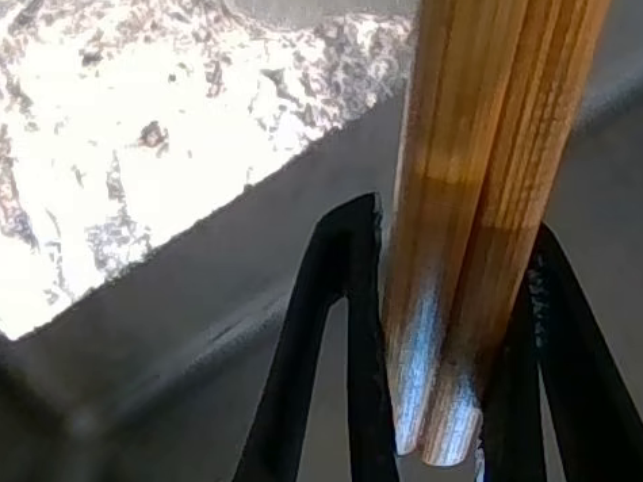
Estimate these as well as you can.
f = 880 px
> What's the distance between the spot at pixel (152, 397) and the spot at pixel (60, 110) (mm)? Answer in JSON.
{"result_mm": 116}
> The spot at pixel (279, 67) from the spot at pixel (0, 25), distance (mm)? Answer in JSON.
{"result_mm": 99}
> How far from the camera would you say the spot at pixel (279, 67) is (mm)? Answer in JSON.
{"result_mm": 333}
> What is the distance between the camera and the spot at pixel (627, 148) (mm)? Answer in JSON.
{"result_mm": 311}
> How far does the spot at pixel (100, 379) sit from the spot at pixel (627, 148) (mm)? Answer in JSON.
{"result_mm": 217}
